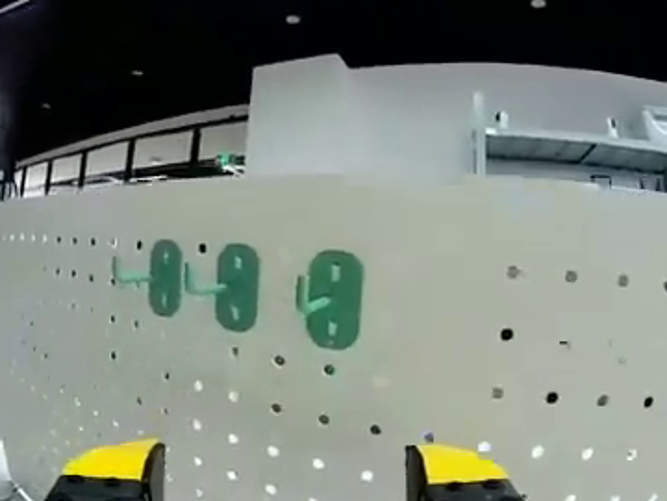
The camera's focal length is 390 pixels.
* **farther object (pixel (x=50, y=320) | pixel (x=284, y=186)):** pixel (x=50, y=320)
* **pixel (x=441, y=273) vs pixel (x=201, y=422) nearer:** pixel (x=441, y=273)
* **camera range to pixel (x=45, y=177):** 446.2 cm
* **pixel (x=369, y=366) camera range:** 17.0 cm
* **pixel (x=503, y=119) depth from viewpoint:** 195.3 cm
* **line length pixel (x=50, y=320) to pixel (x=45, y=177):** 582.7 cm
